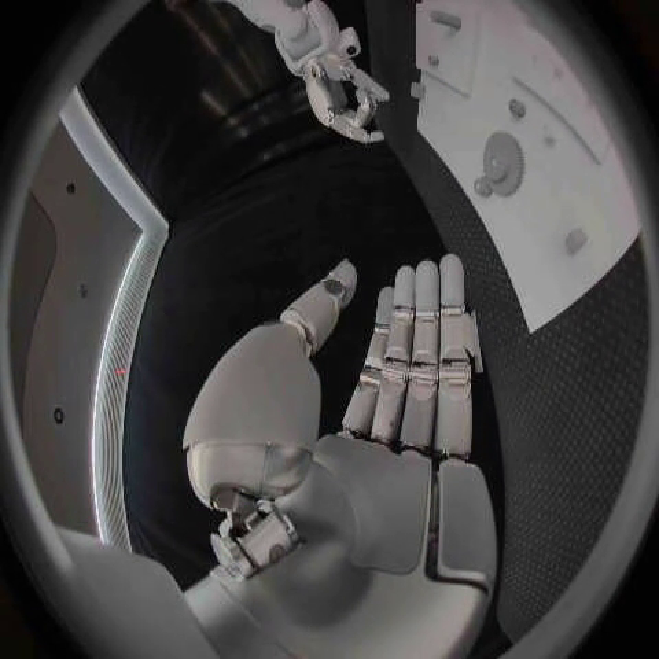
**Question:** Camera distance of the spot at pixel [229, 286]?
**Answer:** 81.8 centimeters

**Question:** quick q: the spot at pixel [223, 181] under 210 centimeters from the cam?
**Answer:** yes

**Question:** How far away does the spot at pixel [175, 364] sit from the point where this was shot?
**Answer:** 71.5 centimeters

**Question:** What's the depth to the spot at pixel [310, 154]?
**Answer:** 112.7 centimeters

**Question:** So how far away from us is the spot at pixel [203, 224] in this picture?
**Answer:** 109.1 centimeters

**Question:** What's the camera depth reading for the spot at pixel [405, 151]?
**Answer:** 40.2 centimeters

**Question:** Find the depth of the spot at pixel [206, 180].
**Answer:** 107.4 centimeters

